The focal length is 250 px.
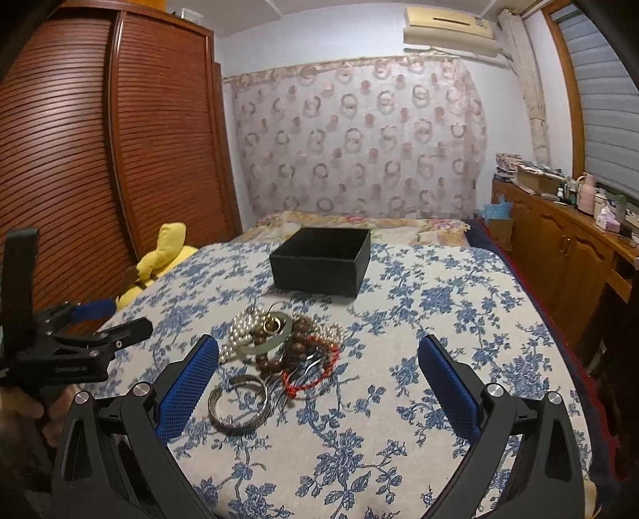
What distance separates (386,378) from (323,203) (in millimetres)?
2159

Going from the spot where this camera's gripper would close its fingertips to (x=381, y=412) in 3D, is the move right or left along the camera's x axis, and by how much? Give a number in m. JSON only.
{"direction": "right", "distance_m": 0.053}

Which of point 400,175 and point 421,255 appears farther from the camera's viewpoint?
point 400,175

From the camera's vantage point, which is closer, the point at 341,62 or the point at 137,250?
the point at 137,250

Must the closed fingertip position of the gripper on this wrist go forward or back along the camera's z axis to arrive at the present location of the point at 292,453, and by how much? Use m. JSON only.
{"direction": "forward", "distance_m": 0.025}

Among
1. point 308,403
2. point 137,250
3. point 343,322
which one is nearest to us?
point 308,403

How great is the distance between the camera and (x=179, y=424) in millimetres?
65

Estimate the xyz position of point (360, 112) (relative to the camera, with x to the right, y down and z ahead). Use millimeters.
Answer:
(358, -1348, 1786)

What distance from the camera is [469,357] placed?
0.213 metres

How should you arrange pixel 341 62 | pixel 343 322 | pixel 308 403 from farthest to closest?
pixel 341 62 → pixel 343 322 → pixel 308 403

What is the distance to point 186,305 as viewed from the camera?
0.357 meters

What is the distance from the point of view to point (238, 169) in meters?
2.228

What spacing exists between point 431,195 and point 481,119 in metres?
0.893

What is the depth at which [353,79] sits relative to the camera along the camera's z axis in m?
1.644

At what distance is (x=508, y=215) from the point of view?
1447 mm

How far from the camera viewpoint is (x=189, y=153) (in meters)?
1.039

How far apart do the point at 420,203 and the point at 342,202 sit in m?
0.715

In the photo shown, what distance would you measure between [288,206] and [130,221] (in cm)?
170.9

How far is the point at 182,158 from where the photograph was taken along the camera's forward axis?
992 mm

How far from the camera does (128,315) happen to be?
1.113ft

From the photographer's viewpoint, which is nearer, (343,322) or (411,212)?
(343,322)

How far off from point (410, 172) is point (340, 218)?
926mm

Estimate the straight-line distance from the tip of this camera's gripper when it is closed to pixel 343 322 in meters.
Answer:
0.170

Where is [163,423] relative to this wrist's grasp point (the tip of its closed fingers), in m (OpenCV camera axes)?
(-0.050, 0.013, -0.074)

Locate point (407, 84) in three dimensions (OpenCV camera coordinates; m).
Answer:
(0.762, -1.575, 1.550)

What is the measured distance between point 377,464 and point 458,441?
0.069 metres

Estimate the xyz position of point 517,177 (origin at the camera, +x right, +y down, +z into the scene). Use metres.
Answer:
(1.526, -0.704, 1.325)
